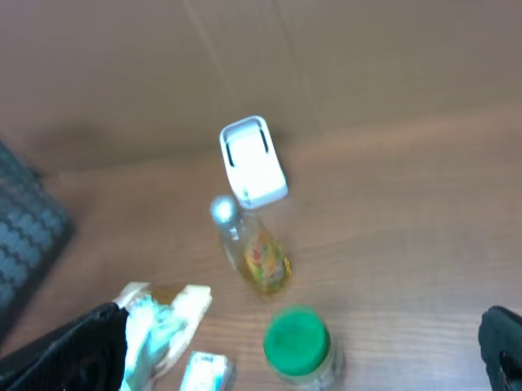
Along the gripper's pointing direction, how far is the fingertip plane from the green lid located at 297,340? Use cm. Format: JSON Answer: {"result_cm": 18.4}
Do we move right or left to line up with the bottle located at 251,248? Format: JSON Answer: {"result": "left"}
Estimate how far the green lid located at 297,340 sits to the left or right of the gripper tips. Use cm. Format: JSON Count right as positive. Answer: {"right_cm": -1.6}
